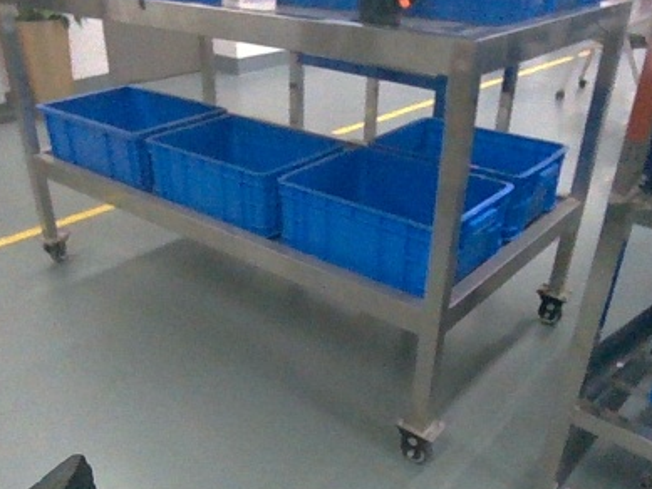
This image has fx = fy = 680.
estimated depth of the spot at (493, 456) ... 1.50 metres
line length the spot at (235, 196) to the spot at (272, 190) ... 0.11 metres
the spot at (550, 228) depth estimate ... 1.71 metres
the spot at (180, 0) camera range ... 1.53 metres
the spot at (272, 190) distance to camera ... 1.57 metres
